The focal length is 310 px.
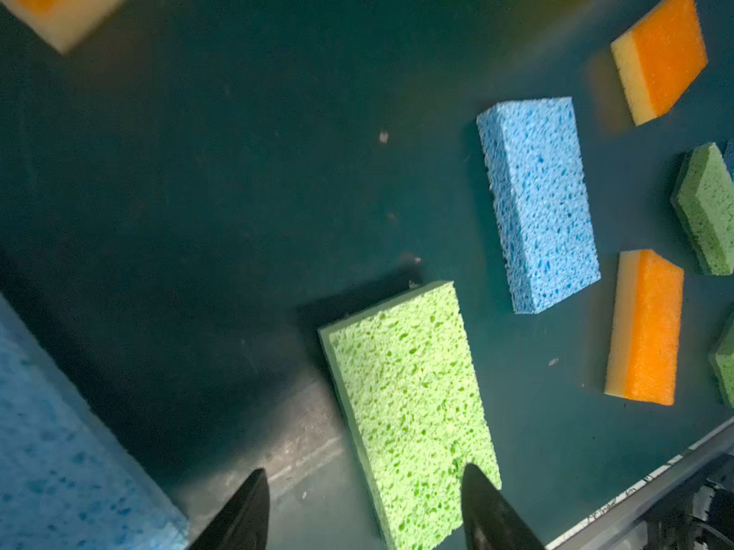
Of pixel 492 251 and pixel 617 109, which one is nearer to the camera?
pixel 492 251

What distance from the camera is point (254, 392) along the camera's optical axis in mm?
130

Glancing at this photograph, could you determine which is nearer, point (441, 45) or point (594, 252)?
point (441, 45)

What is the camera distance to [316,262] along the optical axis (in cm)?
14.6

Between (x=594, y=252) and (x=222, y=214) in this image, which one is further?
(x=594, y=252)

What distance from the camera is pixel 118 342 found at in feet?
0.36

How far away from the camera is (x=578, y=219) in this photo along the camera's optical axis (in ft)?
0.71

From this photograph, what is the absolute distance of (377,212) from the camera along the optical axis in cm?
16.2

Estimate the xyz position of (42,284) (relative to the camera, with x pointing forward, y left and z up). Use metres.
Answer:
(0.102, 0.109, -0.003)

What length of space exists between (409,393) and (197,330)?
0.314 feet

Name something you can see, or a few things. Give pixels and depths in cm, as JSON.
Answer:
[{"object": "blue sponge", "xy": [1, 404], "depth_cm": 8.7}, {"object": "green sponge", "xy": [409, 404], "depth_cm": 14.2}]

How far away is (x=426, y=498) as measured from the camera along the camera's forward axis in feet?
0.47

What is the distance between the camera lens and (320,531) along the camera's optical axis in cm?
14.0

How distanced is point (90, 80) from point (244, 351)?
0.11 metres

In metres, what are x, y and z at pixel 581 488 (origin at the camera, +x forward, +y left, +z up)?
(0.235, -0.171, -0.159)

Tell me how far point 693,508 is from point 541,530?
0.763 feet

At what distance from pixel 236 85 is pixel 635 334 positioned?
0.31m

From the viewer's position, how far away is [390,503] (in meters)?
0.14
